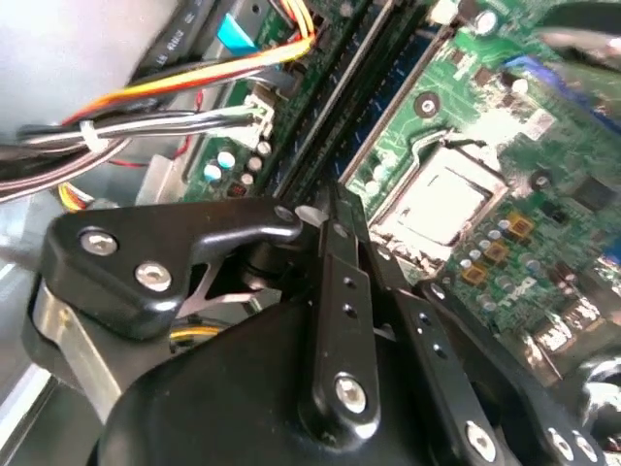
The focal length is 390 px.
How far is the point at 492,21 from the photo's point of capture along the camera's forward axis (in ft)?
0.51

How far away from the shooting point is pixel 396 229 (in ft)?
0.67

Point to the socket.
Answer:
[441, 208]

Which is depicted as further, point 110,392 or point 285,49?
point 285,49

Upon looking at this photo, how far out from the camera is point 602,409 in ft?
0.61

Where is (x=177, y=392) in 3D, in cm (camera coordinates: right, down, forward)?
(-2.0, 2.5, 5.9)

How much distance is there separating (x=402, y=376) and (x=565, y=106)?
161 millimetres

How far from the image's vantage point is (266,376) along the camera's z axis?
70mm

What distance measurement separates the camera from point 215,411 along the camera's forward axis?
0.06m

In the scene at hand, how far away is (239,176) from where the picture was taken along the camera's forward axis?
18.5cm

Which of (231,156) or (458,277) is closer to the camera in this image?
(231,156)

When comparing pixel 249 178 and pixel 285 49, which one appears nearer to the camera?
pixel 285 49

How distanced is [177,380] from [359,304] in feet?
0.15

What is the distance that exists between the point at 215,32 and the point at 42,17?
0.337 feet

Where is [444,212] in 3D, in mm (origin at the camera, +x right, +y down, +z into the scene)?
(70, -9, 198)

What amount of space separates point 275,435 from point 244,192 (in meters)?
0.14

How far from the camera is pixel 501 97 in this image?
0.565 feet

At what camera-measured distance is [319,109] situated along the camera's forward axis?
15.4cm
